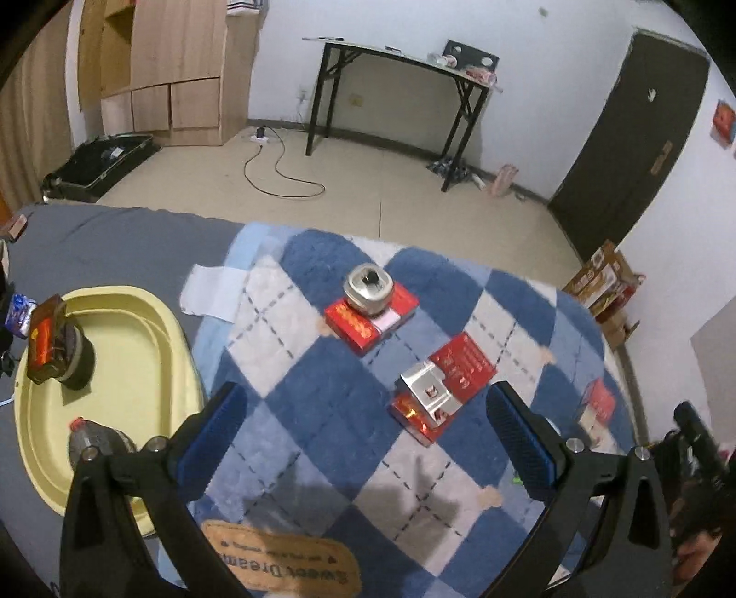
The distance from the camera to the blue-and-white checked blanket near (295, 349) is 267 mm.
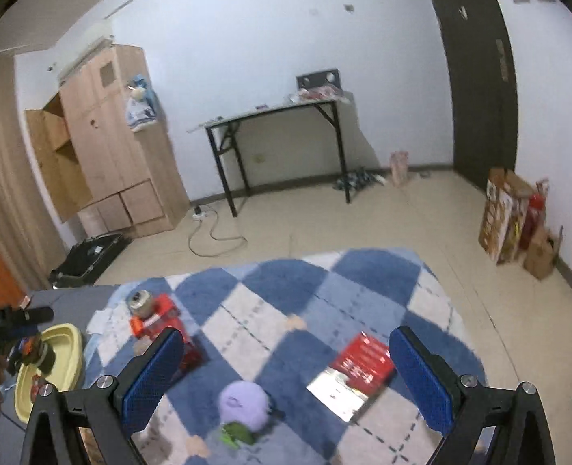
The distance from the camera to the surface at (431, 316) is 280 mm.
